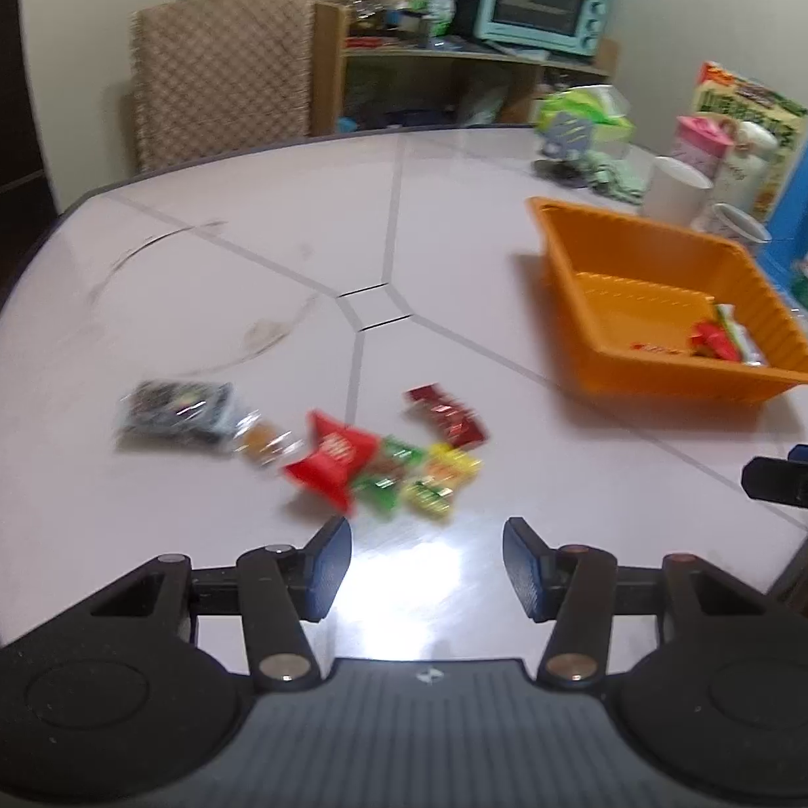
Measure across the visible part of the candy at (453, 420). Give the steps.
Physical size ~ 5.3 cm
Edge pixels: (423, 386), (474, 444)
Size in pixels = sqrt((474 - 423)**2 + (444 - 386)**2) = 77 px
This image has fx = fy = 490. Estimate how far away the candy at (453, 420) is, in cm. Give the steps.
Distance from the camera = focal length * physical size / size in pixels = 490 * 5.3 / 77 = 33.7 cm
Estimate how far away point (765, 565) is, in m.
0.294
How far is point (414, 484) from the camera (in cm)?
28.9
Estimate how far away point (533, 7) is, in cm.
102.1
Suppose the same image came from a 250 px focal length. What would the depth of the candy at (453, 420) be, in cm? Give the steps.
Distance from the camera = focal length * physical size / size in pixels = 250 * 5.3 / 77 = 17.2 cm
